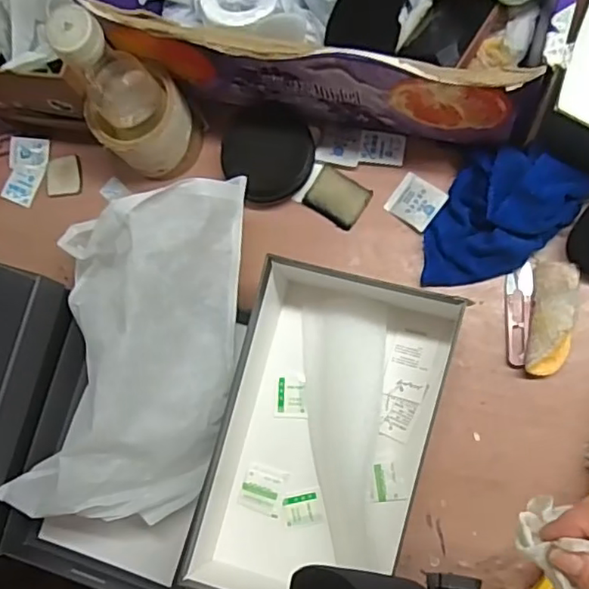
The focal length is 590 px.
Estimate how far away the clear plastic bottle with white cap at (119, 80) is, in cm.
53.9
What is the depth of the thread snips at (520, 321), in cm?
56.9
